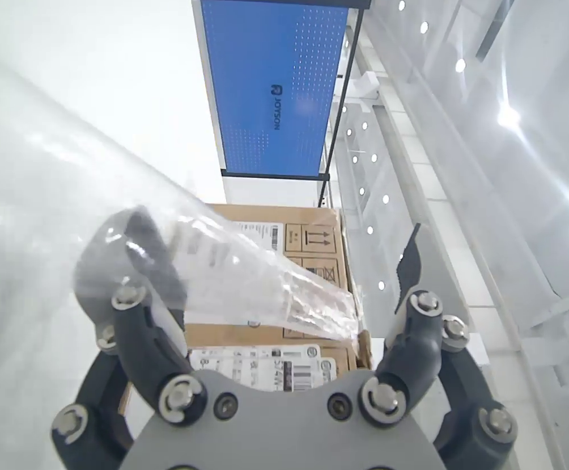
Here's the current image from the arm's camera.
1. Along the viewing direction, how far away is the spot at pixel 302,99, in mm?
About 2053 millimeters.
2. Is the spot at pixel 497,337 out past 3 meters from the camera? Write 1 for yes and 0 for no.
1
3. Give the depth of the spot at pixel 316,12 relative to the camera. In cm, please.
Estimated at 157.5 centimeters.
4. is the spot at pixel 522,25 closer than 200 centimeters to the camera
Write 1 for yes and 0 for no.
0
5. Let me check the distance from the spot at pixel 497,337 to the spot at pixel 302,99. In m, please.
Around 7.788 meters, point to point.
